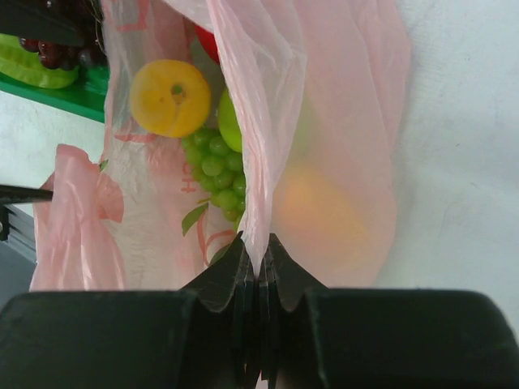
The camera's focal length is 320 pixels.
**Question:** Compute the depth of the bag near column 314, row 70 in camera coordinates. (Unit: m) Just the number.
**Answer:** 0.277

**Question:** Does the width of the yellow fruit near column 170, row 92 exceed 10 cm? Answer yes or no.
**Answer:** No.

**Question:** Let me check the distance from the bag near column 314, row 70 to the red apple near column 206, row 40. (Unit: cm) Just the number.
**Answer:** 9.8

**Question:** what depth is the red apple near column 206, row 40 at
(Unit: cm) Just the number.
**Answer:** 23.1

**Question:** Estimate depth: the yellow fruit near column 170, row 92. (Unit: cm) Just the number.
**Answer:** 23.9

